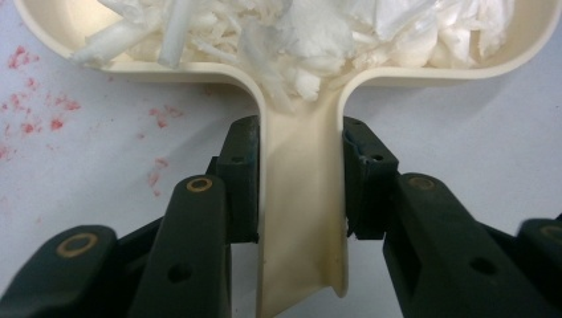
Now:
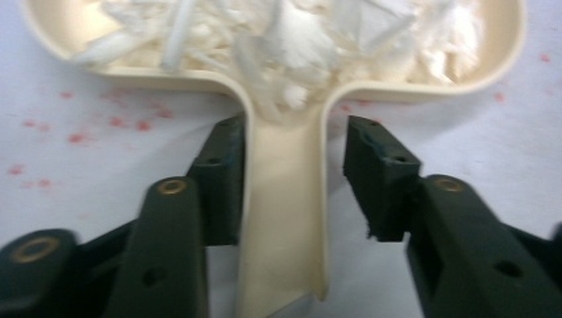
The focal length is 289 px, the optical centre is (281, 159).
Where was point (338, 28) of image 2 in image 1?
moved
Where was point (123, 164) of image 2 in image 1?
[55, 164]
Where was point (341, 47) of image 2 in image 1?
moved
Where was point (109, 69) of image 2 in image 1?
moved
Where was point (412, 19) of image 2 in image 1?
out of view
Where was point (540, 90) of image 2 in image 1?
out of view
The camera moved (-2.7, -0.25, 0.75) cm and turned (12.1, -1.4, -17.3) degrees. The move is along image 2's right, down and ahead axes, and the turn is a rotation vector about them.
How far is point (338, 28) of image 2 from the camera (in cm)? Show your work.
Same point in image 1: it moved, so can't triangulate
Depth: about 9.1 cm
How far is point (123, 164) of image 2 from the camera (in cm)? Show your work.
Same point in image 1: (55, 164)
Lens distortion: small
With the camera's turn undone = (55, 164) rotated by (-12.1, 1.4, 17.3) degrees = (65, 158)
Parallax in x = 65 - 123 = -58 px
Pixels from centre = 65 - 281 = -216 px
Depth = (focal length * move right - pixels from centre * move ahead) / parallax = (289 * (-2.7) - (-216) * 0.75) / (-58) = (-780.3 - (-162)) / (-58) = -618.3 / (-58) = 10.7 cm
